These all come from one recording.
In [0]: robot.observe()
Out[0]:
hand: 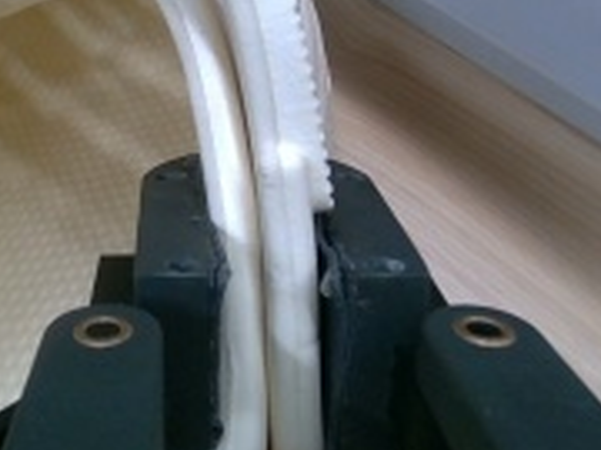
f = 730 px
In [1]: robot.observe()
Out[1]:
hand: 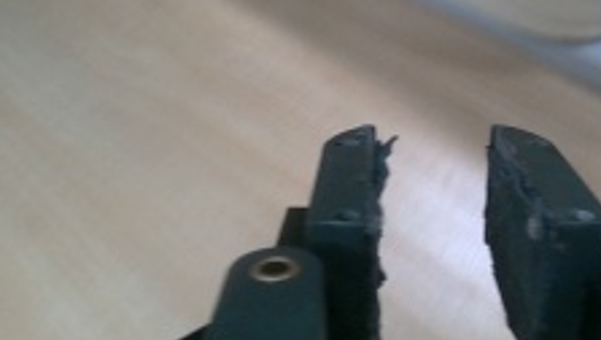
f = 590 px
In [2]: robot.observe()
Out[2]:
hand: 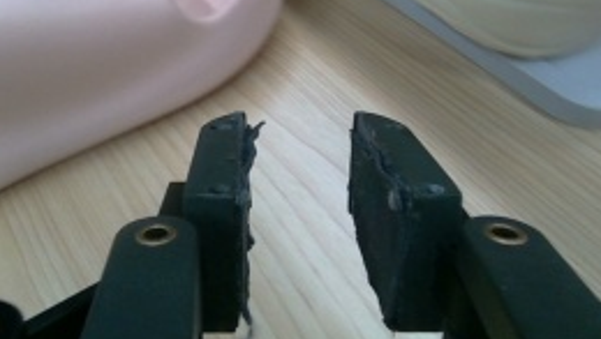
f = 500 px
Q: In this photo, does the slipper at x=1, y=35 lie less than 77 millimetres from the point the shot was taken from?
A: no
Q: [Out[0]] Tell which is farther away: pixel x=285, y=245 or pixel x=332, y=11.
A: That's pixel x=332, y=11.
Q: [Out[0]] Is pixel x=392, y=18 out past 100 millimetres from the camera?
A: yes
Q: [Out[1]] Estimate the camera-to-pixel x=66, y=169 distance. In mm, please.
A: It's roughly 218 millimetres from the lens.
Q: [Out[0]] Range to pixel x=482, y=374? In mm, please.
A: The camera is 66 millimetres from pixel x=482, y=374.
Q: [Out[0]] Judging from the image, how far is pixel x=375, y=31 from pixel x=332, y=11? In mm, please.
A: Roughly 17 millimetres in a straight line.
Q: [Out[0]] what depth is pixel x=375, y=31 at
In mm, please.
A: Its depth is about 240 millimetres.
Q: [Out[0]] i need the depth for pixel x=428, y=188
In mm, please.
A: It's about 215 millimetres away.
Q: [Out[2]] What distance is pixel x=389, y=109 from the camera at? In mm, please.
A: 204 millimetres.
